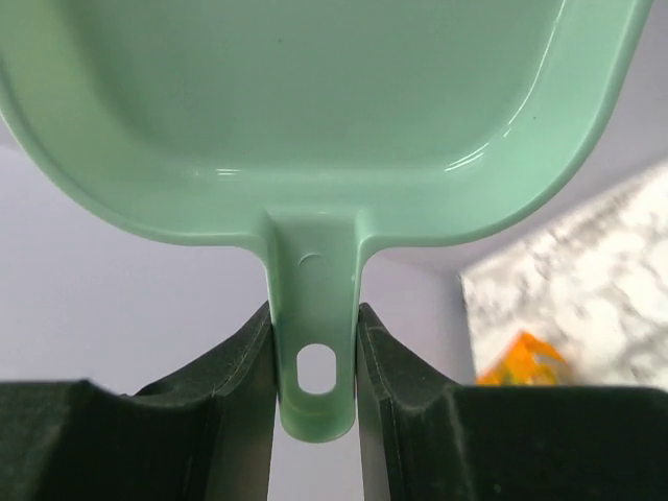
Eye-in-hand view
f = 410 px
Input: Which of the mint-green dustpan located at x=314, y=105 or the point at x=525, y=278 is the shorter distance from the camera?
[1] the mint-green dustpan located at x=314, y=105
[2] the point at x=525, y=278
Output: 1
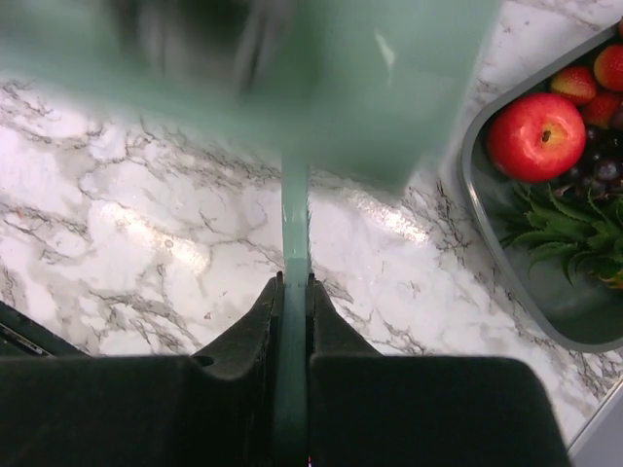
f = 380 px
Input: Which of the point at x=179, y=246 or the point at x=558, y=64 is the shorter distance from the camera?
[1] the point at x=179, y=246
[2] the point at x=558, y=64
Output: 2
